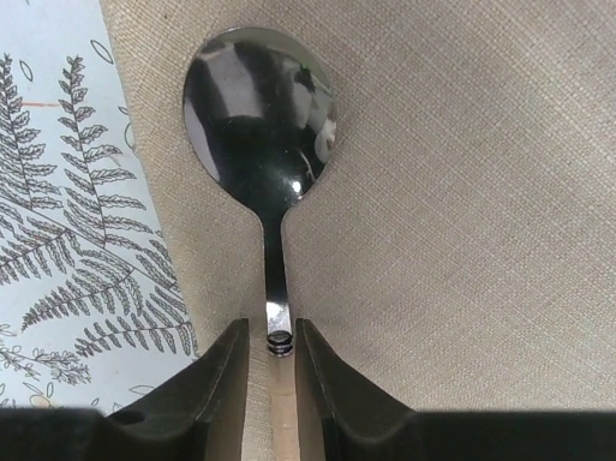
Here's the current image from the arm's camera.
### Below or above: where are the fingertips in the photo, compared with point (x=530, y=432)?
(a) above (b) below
(a) above

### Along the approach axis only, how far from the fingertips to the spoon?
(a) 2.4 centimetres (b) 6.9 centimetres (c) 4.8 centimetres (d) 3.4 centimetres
(a) 2.4 centimetres

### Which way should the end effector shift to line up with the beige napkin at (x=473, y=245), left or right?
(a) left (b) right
(b) right

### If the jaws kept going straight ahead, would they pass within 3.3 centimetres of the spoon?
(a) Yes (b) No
(b) No

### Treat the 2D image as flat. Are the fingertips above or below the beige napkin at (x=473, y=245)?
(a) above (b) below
(b) below

